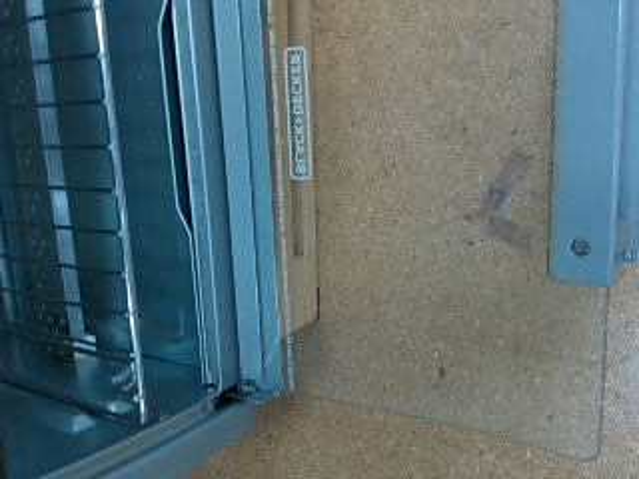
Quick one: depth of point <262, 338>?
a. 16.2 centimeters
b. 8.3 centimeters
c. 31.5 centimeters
c.
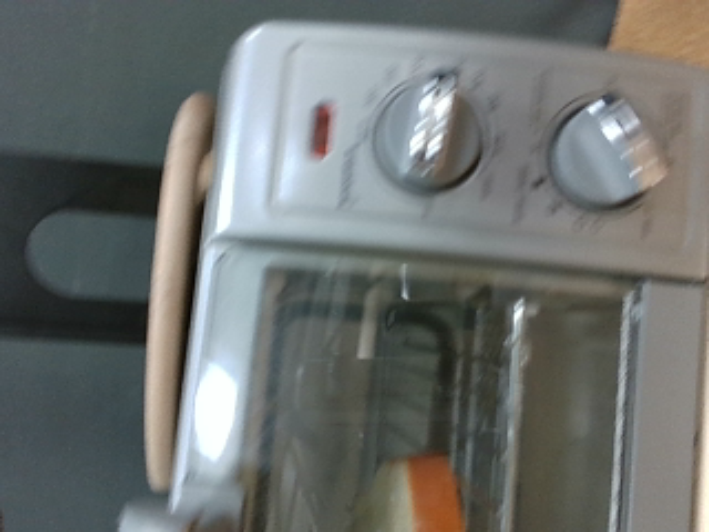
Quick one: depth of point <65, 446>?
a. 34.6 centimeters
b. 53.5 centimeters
b.
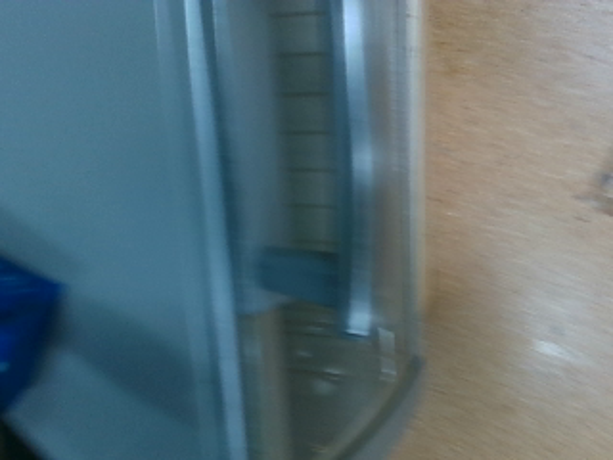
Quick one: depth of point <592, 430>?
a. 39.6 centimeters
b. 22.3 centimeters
a.
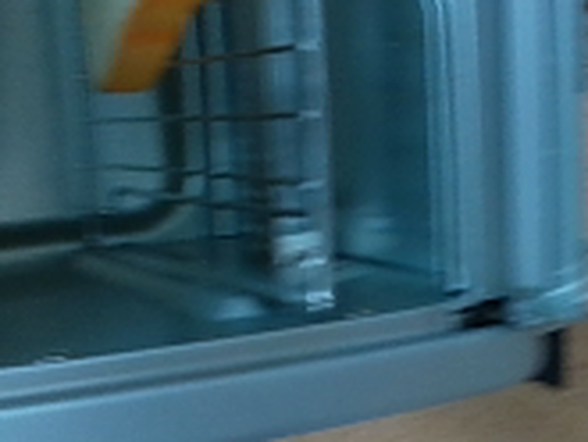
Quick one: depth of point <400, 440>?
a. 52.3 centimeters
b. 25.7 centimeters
a.
